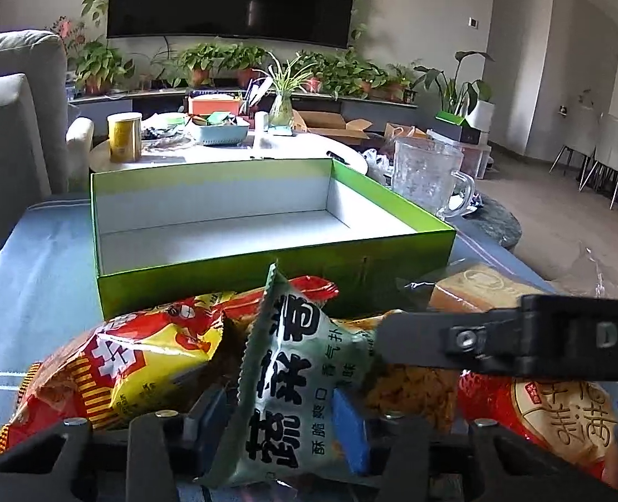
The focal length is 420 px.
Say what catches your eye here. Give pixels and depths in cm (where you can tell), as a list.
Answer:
- red-and-yellow packet (125,367): 16.2 cm
- box (238,283)
- cloth (14,306): 27.1 cm
- pale green packet (292,373): 14.8 cm

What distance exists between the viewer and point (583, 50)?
3.637 meters

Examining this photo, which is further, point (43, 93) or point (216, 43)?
point (216, 43)

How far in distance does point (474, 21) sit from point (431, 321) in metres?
3.816

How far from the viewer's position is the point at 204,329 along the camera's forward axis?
7.21 inches

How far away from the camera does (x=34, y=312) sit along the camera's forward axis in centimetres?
26.9

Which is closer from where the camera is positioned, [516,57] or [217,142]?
[217,142]

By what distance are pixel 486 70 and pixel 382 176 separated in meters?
3.289

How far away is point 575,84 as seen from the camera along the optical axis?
150.42 inches

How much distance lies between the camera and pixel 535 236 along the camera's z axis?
88.43 inches

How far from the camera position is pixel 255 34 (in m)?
2.402

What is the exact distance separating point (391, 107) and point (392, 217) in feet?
8.742

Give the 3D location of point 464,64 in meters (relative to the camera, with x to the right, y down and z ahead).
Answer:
(1.293, -1.567, 3.054)

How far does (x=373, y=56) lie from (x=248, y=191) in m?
2.801

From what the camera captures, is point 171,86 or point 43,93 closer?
point 43,93

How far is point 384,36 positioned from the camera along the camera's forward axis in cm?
278.9

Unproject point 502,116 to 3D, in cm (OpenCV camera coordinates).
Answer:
(206.1, -146.8, 395.8)

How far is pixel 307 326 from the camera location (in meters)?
0.153
